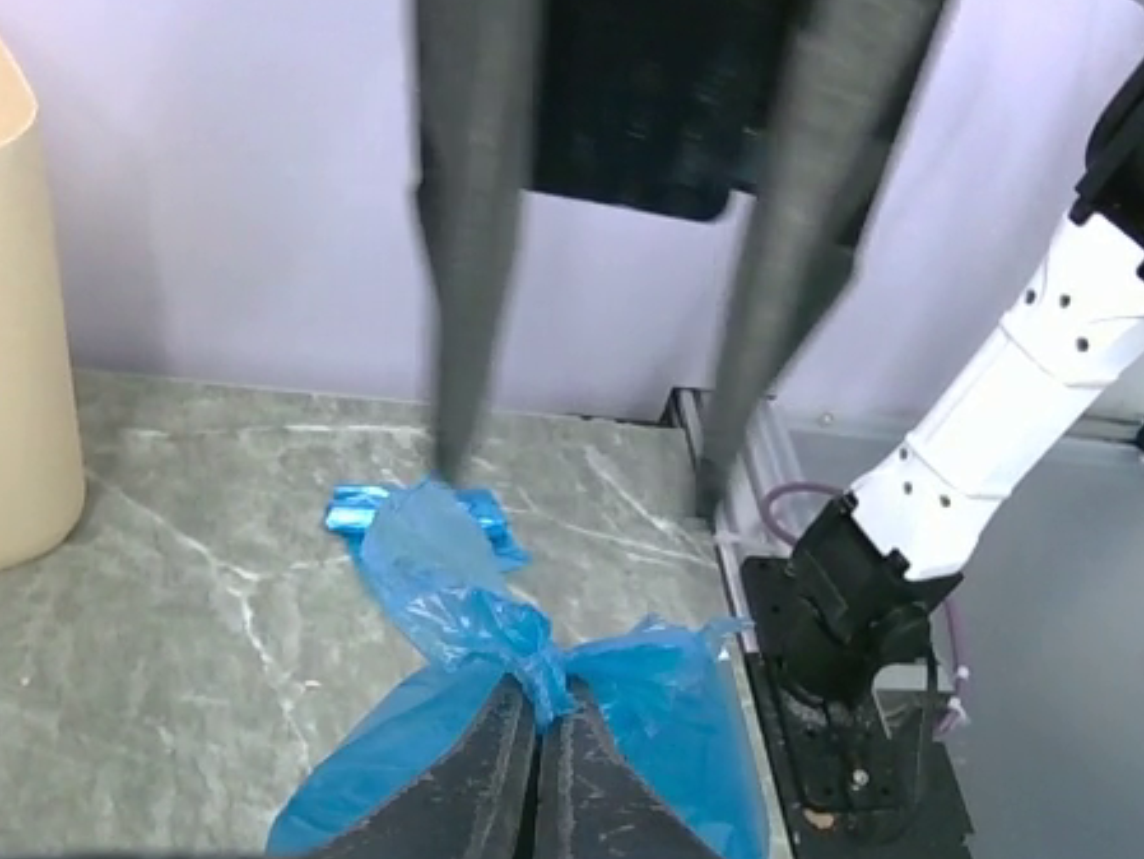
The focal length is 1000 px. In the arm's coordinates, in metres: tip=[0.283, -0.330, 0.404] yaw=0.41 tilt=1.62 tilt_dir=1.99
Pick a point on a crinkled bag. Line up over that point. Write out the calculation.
Crinkled bag: pixel (459, 635)
Where the gripper would land: below the image
Error right in the image ~ -0.015 m
Error up in the image ~ 0.013 m
Image right, in the arm's axes = (cos(yaw), sin(yaw)) = (cos(0.41), sin(0.41)) = (0.917, 0.399)
Image up, in the arm's axes = (-sin(yaw), cos(yaw)) = (-0.399, 0.917)
Move = error right * image right + error up * image up = -0.015 * (0.917, 0.399) + 0.013 * (-0.399, 0.917) = (-0.019, 0.006) m
Goal = tip + move = (0.283, -0.330) + (-0.019, 0.006) = (0.264, -0.324) m
Length of the move = sqrt((-0.019)**2 + 0.006**2) = 0.01992 m
Lined up before moving (within 0.02 m)? 0.01992 < 0.02, so yes
